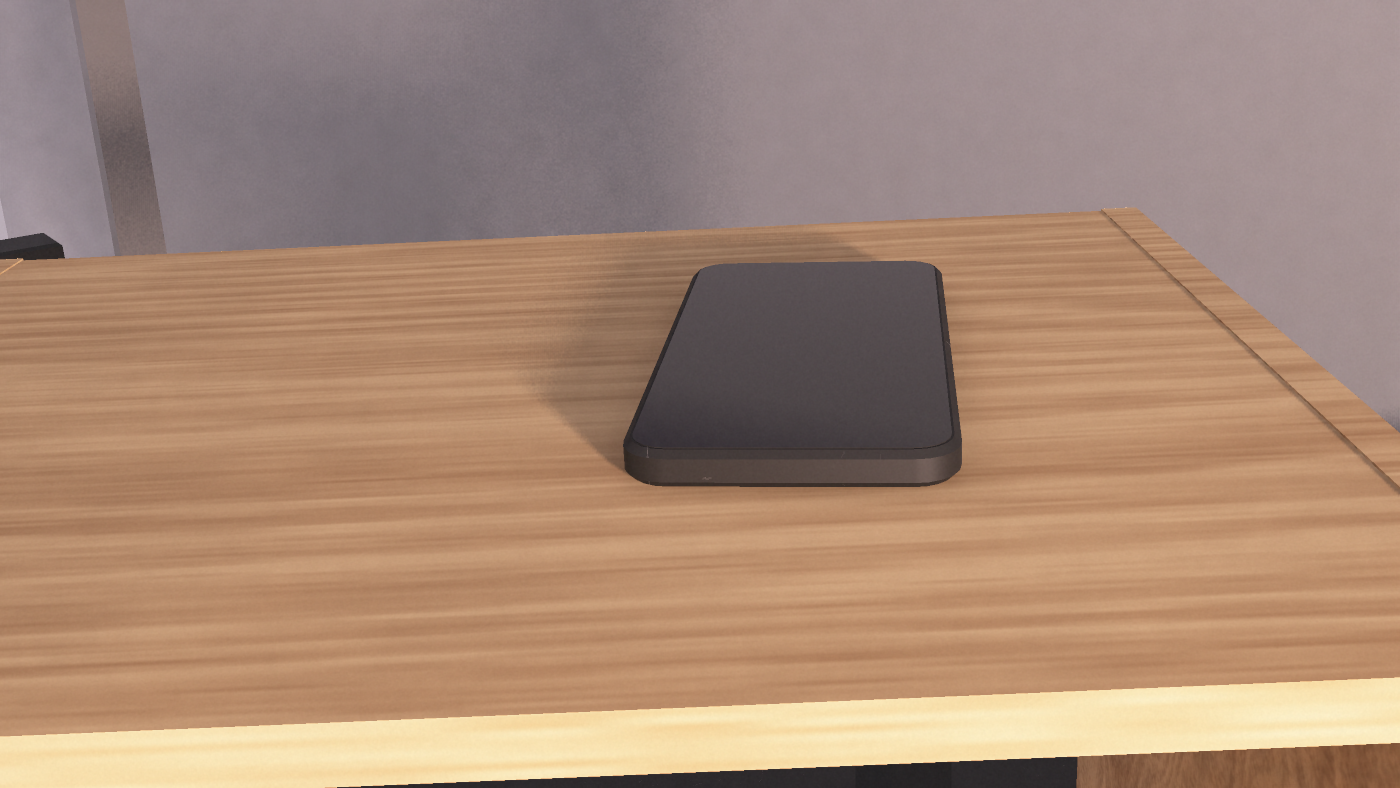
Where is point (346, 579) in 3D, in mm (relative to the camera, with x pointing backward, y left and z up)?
(-277, 63, -33)

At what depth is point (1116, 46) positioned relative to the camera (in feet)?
8.978

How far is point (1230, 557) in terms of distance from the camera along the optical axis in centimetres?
26.9

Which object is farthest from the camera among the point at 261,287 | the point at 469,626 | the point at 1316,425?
the point at 261,287

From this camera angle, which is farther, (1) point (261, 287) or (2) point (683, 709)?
(1) point (261, 287)

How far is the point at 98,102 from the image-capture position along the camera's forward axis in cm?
200.6

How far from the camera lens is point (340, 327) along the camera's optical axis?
1.387 ft

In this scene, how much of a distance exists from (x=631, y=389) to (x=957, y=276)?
0.401 feet

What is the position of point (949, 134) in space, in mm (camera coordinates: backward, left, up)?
(-2964, -476, 495)

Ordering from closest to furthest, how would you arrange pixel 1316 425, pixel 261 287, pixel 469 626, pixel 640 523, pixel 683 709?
pixel 683 709
pixel 469 626
pixel 640 523
pixel 1316 425
pixel 261 287

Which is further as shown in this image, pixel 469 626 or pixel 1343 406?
pixel 1343 406

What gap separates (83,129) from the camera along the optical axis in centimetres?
443.8

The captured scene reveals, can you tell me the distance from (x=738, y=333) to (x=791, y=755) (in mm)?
156

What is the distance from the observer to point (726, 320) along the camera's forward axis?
385 mm

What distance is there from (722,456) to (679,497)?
1.2 centimetres

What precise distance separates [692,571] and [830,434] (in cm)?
5.1

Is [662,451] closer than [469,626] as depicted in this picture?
No

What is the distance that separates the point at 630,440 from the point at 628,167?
10.307ft

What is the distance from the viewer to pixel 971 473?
1.013 ft

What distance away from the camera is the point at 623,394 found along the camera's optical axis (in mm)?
362

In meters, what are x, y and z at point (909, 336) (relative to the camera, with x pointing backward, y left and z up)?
(-0.366, -0.049, 0.014)

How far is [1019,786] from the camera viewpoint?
2.460 metres

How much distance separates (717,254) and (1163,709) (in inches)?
10.57
